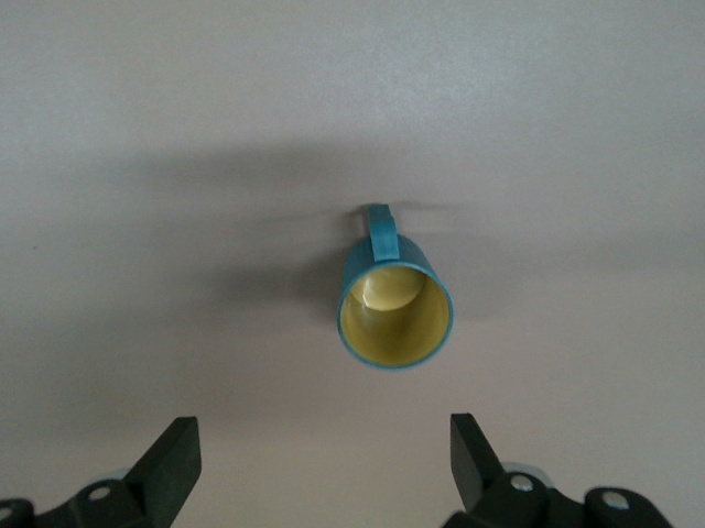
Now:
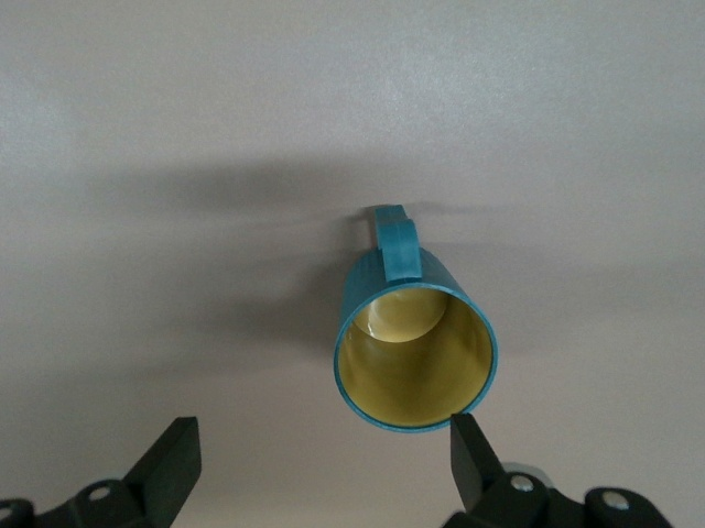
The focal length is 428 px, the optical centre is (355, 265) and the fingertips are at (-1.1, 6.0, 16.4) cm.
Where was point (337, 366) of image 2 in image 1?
[340, 320]
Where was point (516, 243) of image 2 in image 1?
[477, 233]
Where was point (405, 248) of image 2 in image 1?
[388, 237]
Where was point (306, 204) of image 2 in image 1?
[315, 201]
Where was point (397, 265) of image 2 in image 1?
[381, 249]
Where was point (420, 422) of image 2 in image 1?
[400, 362]
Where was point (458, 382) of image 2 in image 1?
[428, 335]
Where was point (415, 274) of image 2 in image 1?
[395, 256]
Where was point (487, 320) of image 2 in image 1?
[446, 290]
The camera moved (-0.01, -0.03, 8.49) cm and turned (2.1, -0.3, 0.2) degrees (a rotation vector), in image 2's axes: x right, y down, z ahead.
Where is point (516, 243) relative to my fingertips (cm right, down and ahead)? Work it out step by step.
In image 1: (477, 233)
Lens distortion: small
Without the rotation = (477, 233) rotated by (-2.1, 0.3, -0.2) degrees = (479, 248)
Parallax in x = 479 − 516 = -37 px
Pixels from centre = 479 − 355 = 124 px
Depth = (focal length × move right − pixels from centre × move ahead) / parallax = (428 × (-0.01) − 124 × 8.49) / (-37) = (-4.28 − 1052.76) / (-37) = -1057.04 / (-37) = 28.6 cm
Right of the camera = (x − centre x) × depth / focal length = (516 − 355) × 28.6 / 428 = 10.8 cm
Down from the camera = (y − centre y) × depth / focal length = (243 − 265) × 28.6 / 428 = -1.5 cm
Offset = (right, down, depth) − fingertips = (10.8, -1.5, 28.6) − (-1.1, 6.0, 16.4) = (11.9, -7.5, 12.2) cm
If I closed now, would that point be between the fingertips? no
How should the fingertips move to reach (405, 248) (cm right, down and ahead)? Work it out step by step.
In image 1: (388, 237)
Lens distortion: small
Without the rotation = (388, 237) rotated by (-2.1, 0.3, -0.2) degrees = (390, 253)
Parallax in x = 390 − 405 = -15 px
Pixels from centre = 390 − 355 = 35 px
Depth = (focal length × move right − pixels from centre × move ahead) / parallax = (428 × (-0.01) − 35 × 8.49) / (-15) = (-4.28 − 297.15) / (-15) = -301.43 / (-15) = 20.1 cm
Right of the camera = (x − centre x) × depth / focal length = (405 − 355) × 20.1 / 428 = 2.3 cm
Down from the camera = (y − centre y) × depth / focal length = (248 − 265) × 20.1 / 428 = -0.8 cm
Offset = (right, down, depth) − fingertips = (2.3, -0.8, 20.1) − (-1.1, 6.0, 16.4) = (3.4, -6.8, 3.7) cm
If I closed now, would that point be between the fingertips? no
